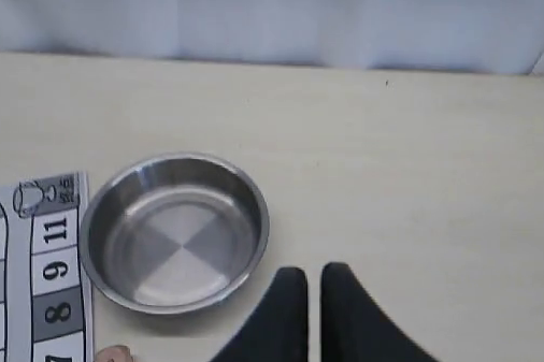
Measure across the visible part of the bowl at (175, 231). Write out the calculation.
Actual size ≈ 17.9 cm
Edges: (81, 257), (266, 211)
Size in the image = √((266 - 81)² + (257 - 211)²) = 191 px
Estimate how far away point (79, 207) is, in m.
0.58
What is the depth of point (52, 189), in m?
0.59
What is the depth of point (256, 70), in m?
0.72
